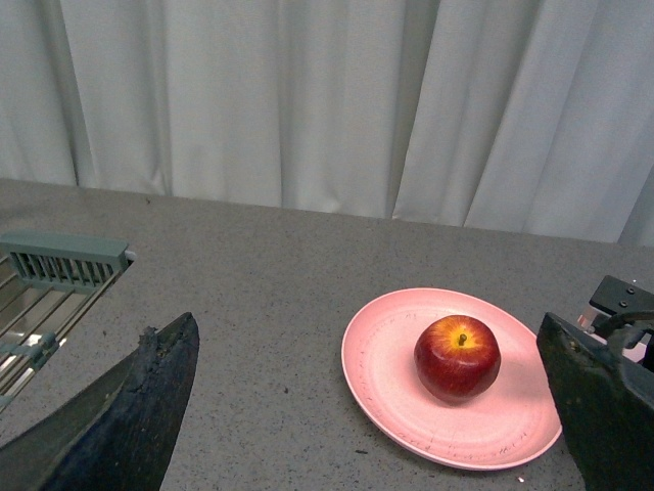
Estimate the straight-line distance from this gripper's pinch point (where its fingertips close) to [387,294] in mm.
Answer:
412

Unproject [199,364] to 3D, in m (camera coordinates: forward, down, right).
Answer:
(0.442, 0.122, -0.138)

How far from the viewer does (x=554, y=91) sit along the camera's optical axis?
57.8 cm

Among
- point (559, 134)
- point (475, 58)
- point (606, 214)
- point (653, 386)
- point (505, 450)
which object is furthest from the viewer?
point (606, 214)

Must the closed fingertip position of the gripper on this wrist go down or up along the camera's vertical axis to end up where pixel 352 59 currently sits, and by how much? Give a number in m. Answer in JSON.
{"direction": "up", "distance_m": 0.299}

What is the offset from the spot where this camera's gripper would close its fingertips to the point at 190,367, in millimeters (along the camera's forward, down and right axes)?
(-8, 8, -41)

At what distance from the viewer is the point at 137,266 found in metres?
0.58

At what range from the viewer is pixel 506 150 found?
63.0cm

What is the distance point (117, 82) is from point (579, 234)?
32.45 inches

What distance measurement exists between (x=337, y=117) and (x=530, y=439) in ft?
1.65

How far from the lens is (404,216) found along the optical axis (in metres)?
0.73

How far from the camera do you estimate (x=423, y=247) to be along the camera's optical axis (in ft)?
2.19

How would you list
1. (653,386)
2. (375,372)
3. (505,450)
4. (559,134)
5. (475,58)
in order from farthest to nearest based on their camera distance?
(559,134) > (475,58) > (375,372) > (505,450) > (653,386)

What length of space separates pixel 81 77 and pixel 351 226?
50.0cm

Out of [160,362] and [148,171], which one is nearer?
[160,362]

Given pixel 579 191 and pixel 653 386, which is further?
pixel 579 191

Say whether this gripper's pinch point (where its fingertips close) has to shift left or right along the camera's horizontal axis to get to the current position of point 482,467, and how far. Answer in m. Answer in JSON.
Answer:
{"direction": "right", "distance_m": 0.118}

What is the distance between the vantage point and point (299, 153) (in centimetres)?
69.2

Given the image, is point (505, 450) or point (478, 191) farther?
point (478, 191)

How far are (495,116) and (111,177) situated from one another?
67.9cm

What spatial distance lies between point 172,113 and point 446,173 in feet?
1.52

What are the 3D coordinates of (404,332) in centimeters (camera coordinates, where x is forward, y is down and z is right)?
(48.6, 9.6, 9.3)

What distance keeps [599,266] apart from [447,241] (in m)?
0.24

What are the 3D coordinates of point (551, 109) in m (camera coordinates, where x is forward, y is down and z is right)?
(0.591, -0.207, 0.329)

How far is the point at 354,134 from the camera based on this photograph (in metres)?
0.65

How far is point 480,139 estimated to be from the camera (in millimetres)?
645

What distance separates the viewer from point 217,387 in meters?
0.42
